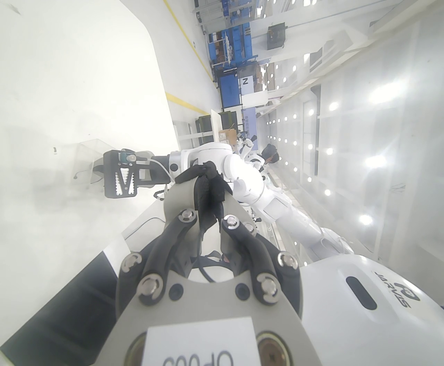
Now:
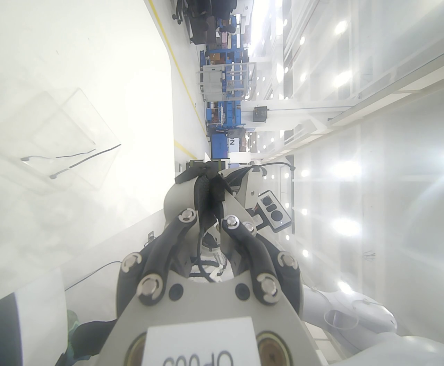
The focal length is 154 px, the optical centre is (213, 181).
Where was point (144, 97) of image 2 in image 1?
[136, 98]
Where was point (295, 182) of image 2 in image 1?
[321, 119]
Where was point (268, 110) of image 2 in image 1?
[287, 28]
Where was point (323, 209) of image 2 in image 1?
[352, 146]
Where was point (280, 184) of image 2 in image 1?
[303, 123]
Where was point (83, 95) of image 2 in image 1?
[95, 130]
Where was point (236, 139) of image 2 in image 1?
[249, 77]
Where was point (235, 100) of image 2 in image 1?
[242, 23]
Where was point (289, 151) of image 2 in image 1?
[316, 80]
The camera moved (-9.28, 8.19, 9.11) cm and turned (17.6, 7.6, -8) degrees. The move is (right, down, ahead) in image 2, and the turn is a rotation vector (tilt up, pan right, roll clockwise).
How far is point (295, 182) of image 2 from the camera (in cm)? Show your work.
Same point in image 1: (321, 119)
Lens distortion: small
With the camera's turn undone = (321, 119) rotated by (-17.6, -7.6, 8) degrees = (292, 184)
Disparity in x = 292 - 295 = -3 px, too small to triangulate
Estimated depth: about 597.0 cm
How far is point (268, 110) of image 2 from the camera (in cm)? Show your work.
Same point in image 1: (287, 28)
Lens distortion: small
With the camera's turn undone = (287, 28) rotated by (-17.6, -7.6, 8) degrees = (265, 114)
Disparity in y = 114 - 110 = 4 px, too small to triangulate
Estimated depth: about 544.8 cm
